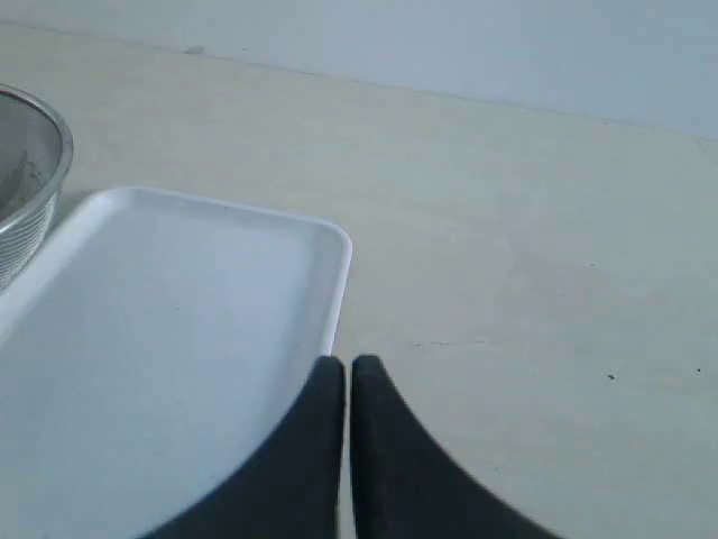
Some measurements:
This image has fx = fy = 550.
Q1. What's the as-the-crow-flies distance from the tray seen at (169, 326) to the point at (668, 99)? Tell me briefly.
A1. Somewhere around 589mm.

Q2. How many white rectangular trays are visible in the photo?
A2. There is one white rectangular tray visible.

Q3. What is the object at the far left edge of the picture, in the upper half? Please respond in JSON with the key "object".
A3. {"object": "round metal mesh bowl"}

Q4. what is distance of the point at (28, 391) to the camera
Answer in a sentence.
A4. That's 276mm.

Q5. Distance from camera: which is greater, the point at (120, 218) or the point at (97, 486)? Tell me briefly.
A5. Probably the point at (120, 218).

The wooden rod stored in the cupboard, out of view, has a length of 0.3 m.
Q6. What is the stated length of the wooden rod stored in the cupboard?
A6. The stated length of the wooden rod is 0.3 m.

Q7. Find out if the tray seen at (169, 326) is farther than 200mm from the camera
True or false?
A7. true

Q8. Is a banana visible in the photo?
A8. No, there is no banana visible in the photo.

